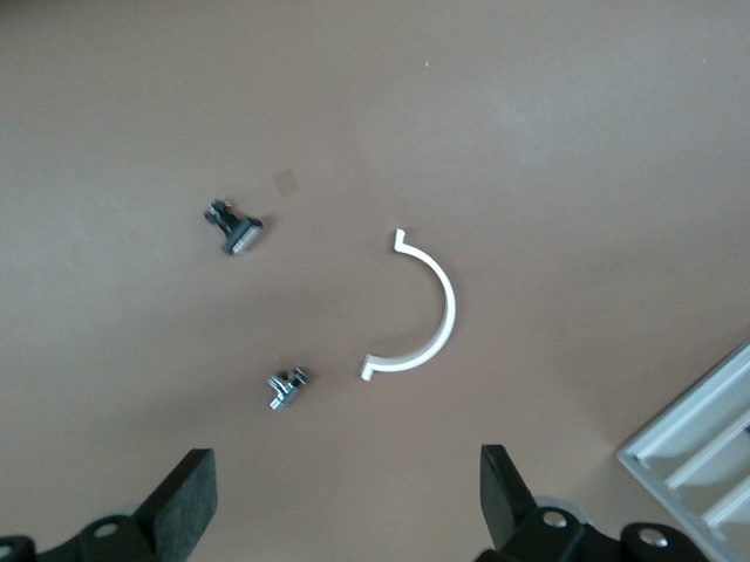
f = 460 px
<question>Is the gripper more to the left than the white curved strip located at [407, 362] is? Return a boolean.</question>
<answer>true</answer>
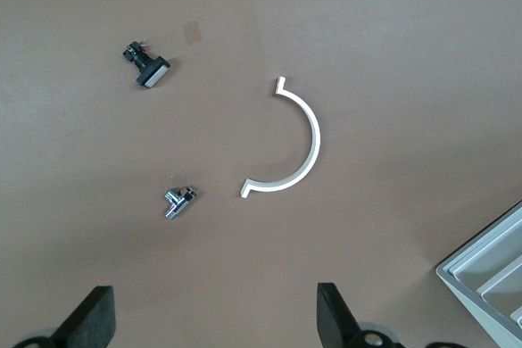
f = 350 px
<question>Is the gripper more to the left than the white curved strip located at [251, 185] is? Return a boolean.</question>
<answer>true</answer>
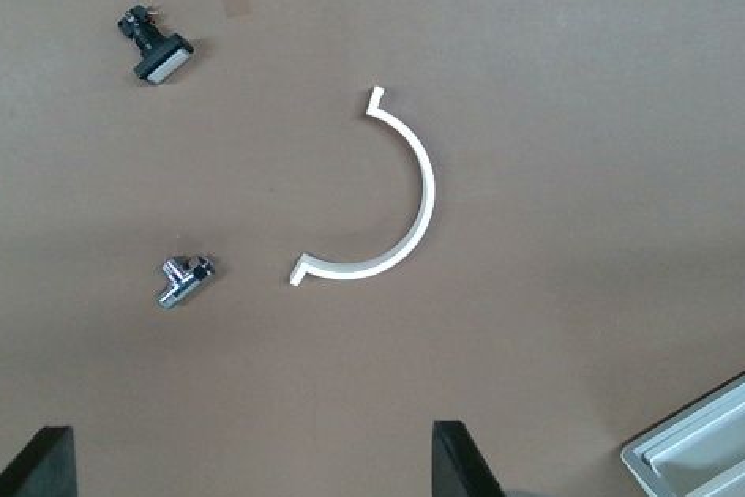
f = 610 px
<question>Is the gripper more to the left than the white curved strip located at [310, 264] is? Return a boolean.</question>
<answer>true</answer>
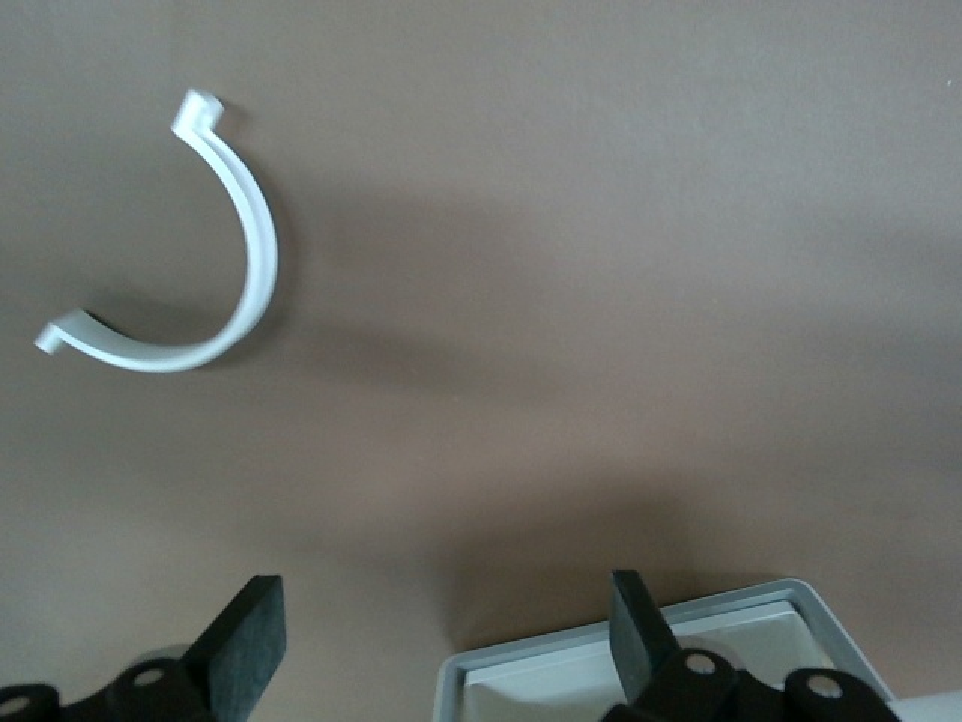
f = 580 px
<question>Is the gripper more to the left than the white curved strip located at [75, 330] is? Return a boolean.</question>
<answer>false</answer>
